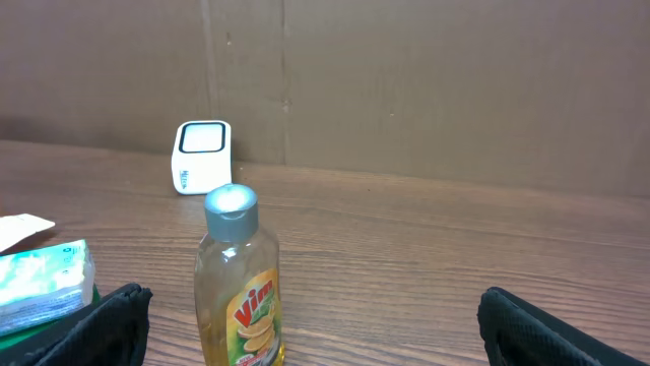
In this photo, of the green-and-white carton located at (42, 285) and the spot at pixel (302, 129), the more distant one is the spot at pixel (302, 129).
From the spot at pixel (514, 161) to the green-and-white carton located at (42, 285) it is 64.3 cm.
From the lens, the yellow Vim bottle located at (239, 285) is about 19.9 cm away.
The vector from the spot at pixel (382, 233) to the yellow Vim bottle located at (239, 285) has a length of 28.4 cm.
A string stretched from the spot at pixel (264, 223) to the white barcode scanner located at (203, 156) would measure 15.4 cm.
